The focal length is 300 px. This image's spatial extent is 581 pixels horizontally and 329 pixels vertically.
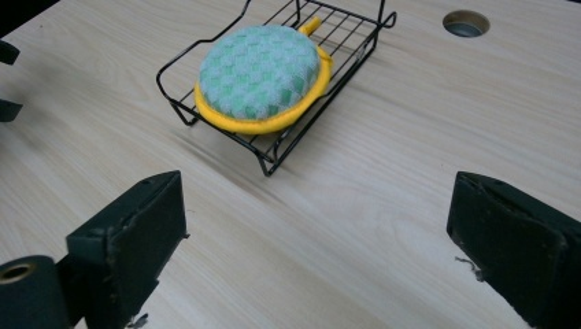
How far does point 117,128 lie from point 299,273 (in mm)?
250

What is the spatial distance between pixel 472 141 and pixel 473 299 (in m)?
0.133

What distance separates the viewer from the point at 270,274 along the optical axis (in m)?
0.228

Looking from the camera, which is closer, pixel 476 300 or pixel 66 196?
pixel 476 300

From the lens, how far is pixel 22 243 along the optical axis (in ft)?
0.880

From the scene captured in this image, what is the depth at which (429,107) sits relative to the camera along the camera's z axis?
28.8 centimetres

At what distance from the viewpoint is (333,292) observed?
0.217 m

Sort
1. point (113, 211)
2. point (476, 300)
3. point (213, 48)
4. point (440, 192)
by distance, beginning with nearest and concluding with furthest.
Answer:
1. point (113, 211)
2. point (476, 300)
3. point (440, 192)
4. point (213, 48)

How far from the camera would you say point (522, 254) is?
0.067 m

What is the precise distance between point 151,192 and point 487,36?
0.386 meters

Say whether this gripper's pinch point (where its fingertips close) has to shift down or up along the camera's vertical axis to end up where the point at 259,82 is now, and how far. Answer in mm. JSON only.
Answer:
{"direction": "up", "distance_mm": 72}

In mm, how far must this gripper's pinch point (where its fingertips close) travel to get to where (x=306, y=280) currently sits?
137

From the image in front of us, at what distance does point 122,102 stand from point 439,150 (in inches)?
13.40

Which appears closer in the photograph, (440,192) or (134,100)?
(440,192)

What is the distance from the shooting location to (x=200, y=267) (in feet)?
0.779

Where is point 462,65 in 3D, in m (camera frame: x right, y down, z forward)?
(0.181, -0.104, 0.310)

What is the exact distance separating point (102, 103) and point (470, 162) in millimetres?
392

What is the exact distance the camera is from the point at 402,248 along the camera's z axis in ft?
0.741

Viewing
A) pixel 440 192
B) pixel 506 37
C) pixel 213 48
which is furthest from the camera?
pixel 506 37

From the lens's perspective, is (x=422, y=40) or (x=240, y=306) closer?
(x=240, y=306)

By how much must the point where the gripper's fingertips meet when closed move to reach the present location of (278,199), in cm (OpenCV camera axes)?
(-1.8, 2.4, 14.6)

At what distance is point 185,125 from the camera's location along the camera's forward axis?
0.313m

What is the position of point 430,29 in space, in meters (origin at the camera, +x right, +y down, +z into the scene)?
(0.163, -0.156, 0.343)

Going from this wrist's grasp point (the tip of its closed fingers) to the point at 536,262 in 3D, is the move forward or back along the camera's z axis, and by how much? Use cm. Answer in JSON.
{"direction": "back", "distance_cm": 4.9}

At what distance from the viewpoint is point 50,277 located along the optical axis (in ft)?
0.169

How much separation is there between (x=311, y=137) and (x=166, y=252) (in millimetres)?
220

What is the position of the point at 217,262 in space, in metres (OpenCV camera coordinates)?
(-0.058, 0.079, 0.238)
